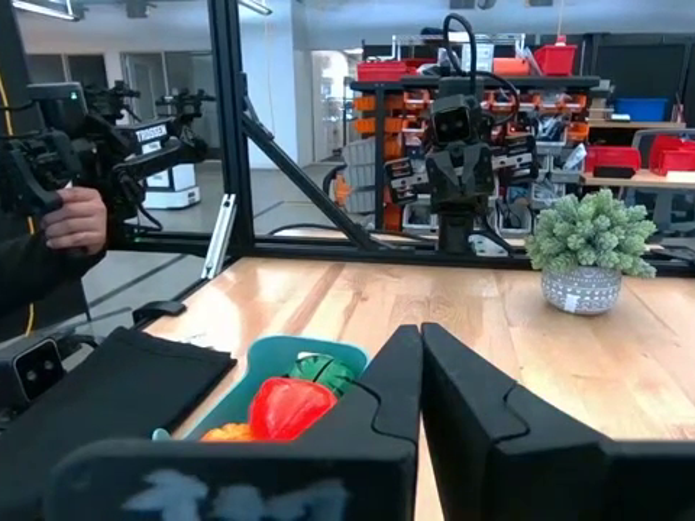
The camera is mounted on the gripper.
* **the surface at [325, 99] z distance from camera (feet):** 16
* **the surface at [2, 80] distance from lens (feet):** 7
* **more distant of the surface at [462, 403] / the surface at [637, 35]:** surface at [637, 35]
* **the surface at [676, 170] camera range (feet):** 7
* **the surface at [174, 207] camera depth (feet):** 13
